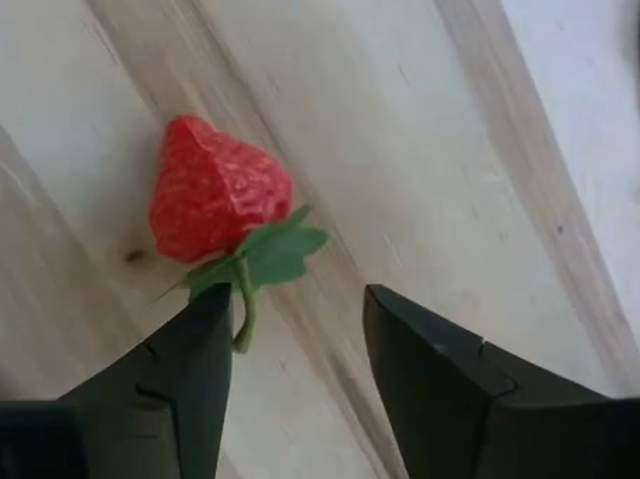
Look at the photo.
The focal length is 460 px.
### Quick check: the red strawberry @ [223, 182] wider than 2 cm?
Yes.

